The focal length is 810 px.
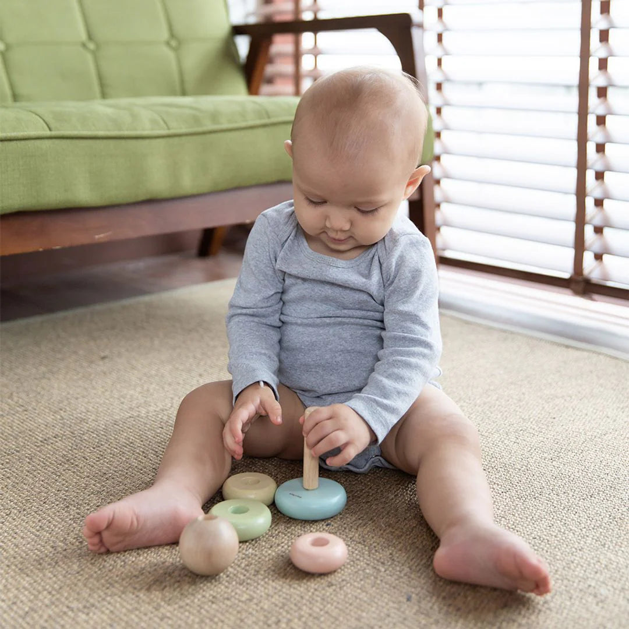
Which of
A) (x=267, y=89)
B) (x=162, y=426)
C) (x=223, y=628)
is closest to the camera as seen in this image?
(x=223, y=628)

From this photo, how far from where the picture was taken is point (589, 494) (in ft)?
3.09

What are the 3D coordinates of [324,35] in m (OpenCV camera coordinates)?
(0.03, -0.80, 2.34)

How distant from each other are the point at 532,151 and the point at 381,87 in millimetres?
1087

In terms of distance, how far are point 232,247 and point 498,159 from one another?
0.85 meters

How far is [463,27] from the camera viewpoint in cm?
197

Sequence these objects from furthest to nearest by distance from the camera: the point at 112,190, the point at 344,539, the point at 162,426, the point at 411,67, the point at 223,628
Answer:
the point at 411,67 → the point at 112,190 → the point at 162,426 → the point at 344,539 → the point at 223,628

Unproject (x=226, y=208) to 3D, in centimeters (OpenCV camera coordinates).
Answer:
(-17, -21, 160)

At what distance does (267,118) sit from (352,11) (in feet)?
2.65

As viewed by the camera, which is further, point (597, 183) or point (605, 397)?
point (597, 183)

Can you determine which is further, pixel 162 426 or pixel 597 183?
pixel 597 183

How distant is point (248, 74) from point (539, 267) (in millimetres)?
896

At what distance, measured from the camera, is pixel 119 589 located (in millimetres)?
748

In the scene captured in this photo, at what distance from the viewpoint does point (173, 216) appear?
152 cm

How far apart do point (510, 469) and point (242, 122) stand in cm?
88

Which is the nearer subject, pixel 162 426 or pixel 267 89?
pixel 162 426

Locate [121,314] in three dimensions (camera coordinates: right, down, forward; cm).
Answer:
(-41, 0, 171)

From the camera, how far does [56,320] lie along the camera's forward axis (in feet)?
5.45

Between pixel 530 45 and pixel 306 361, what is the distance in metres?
1.20

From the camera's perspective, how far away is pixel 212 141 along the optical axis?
1513 mm

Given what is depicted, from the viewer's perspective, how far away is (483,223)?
6.61 ft

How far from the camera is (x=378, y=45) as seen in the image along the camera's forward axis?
7.09 feet

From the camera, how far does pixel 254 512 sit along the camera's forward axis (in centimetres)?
85
